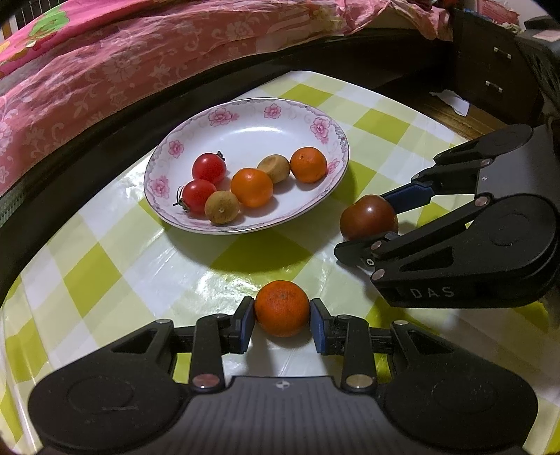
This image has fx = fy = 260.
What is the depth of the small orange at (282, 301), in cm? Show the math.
Physical size ≈ 3.3 cm
Opposite edges: (282, 280), (282, 337)
Apparent size = 337 - 280 = 57 px
Depth = focal length * physical size / apparent size = 260 * 3.3 / 57 = 15.1 cm
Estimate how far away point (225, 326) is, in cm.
10.9
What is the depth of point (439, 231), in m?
0.103
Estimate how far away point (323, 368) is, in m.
0.146
